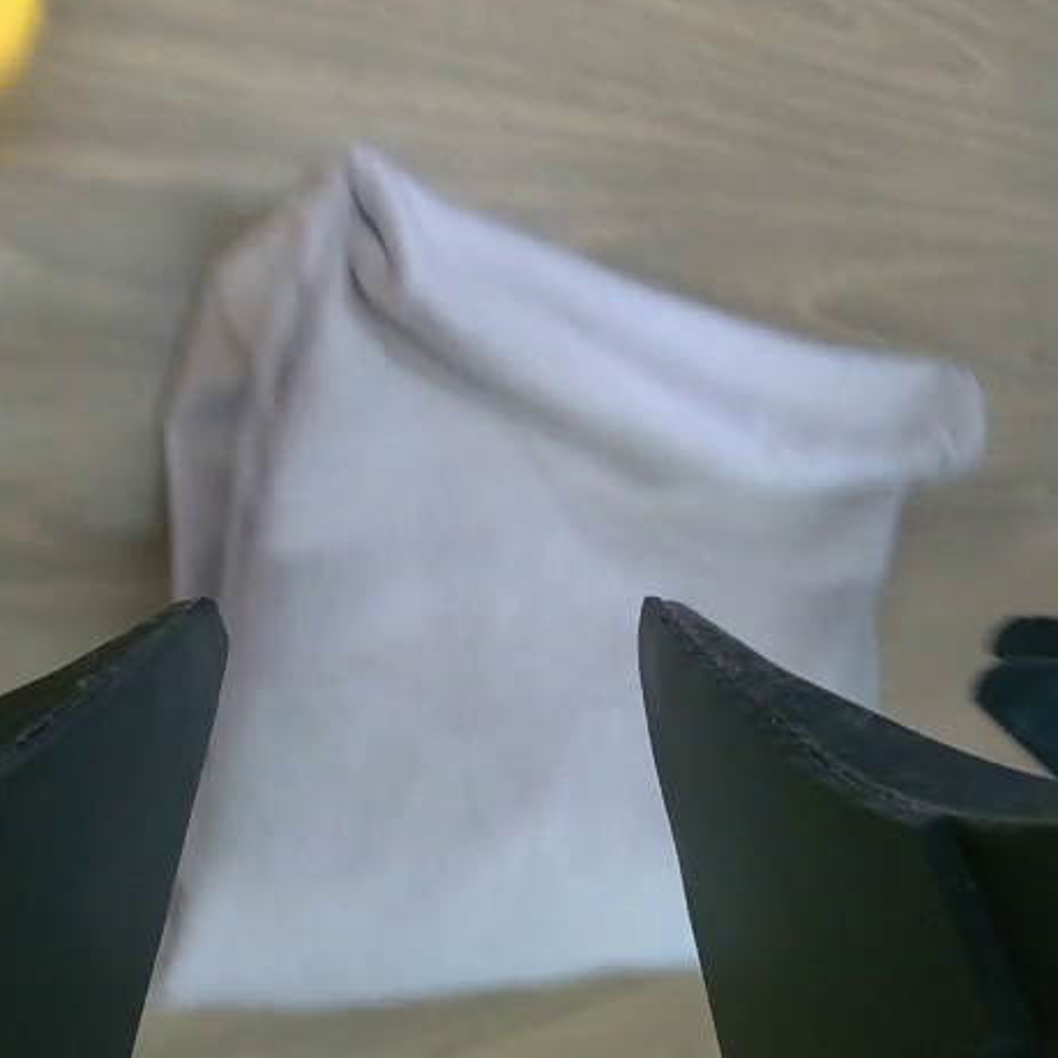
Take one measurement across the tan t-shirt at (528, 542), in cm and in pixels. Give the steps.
True span ≈ 21.2 cm
Edge pixels: (356, 1006), (627, 278)
Span in the image = sqrt((627 - 356)^2 + (1006 - 278)^2) = 777 px
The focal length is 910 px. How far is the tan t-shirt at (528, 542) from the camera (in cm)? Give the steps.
Depth = focal length * true span / span in the image = 910 * 21.2 / 777 = 24.8 cm
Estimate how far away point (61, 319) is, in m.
0.206
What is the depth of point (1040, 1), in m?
0.355
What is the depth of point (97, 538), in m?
0.216
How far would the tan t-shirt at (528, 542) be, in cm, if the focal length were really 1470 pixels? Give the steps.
Depth = focal length * true span / span in the image = 1470 * 21.2 / 777 = 40.1 cm
